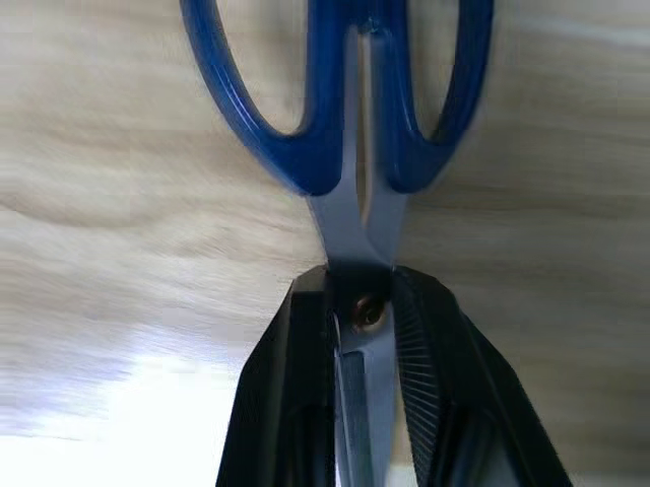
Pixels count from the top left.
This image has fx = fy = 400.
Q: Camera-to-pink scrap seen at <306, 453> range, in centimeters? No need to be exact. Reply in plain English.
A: This image doesn't seem to have a pink scrap in it.
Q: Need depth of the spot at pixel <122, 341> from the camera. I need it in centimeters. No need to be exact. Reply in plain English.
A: The depth is 11 cm.
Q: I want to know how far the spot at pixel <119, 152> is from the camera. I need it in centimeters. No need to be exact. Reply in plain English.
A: Looks like 11 cm.
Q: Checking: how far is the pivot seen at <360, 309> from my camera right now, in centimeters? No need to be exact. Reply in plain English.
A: About 10 cm from the camera.
